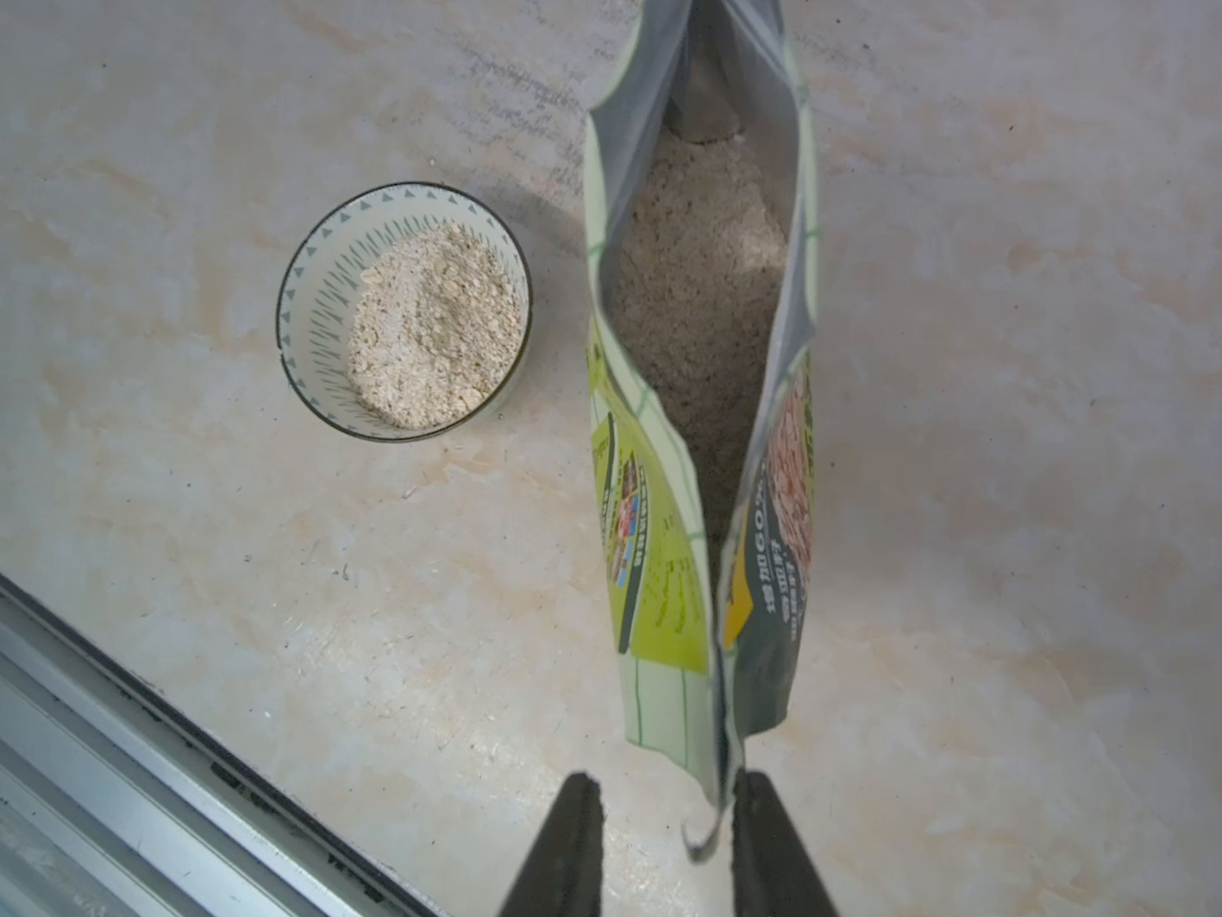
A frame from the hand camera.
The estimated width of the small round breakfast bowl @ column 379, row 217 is 110 millimetres.
